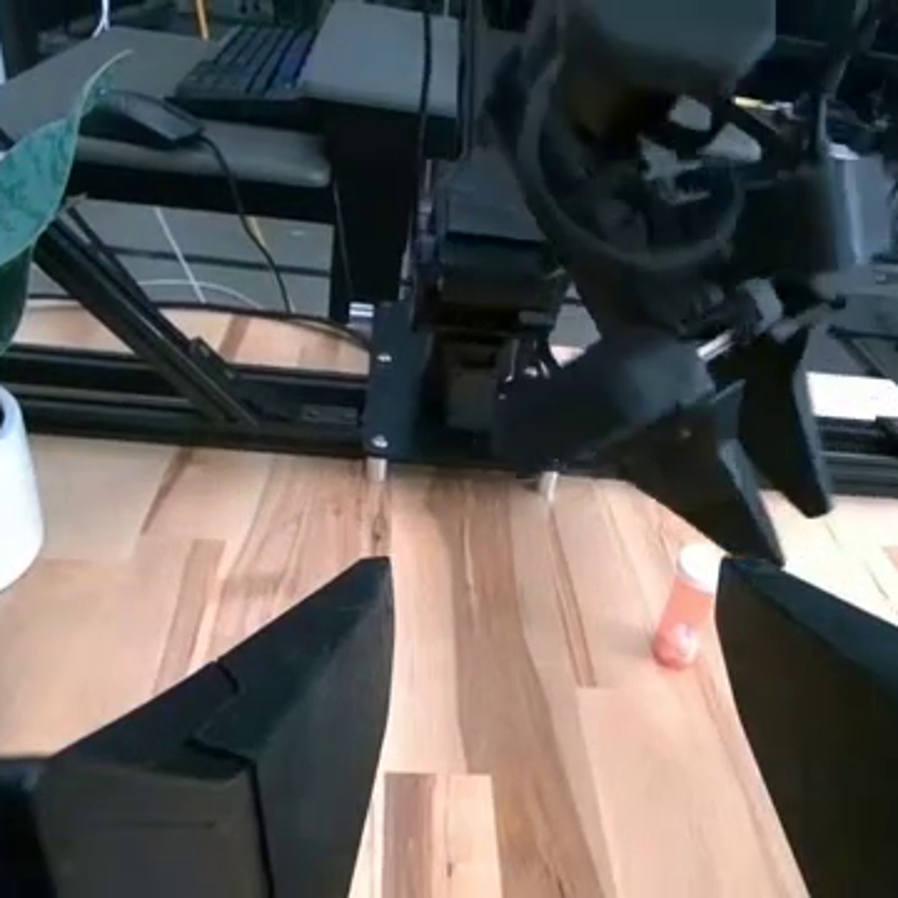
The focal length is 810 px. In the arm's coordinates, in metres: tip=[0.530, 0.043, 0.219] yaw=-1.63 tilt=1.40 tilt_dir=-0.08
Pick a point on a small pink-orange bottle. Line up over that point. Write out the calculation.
Small pink-orange bottle: at (684, 612)
Where the gripper would land: below the picture
Offset right in the picture ≈ 0.110 m
Offset up in the picture ≈ 0.212 m
Picture right, in the arm's axes = (cos(yaw), sin(yaw)) = (cos(-1.63), sin(-1.63)) = (-0.059, -0.998)
Picture up, in the arm's axes = (-sin(yaw), cos(yaw)) = (0.998, -0.059)
Move = offset right * picture right + offset up * picture up = 0.110 * (-0.059, -0.998) + 0.212 * (0.998, -0.059) = (0.205, -0.122) m
Goal = tip + move = (0.530, 0.043) + (0.205, -0.122) = (0.735, -0.079) m
Distance to move = sqrt(0.205^2 + (-0.122)^2) = 0.239 m
Already lined up (within 0.02 m)? 0.239 >= 0.02, so no
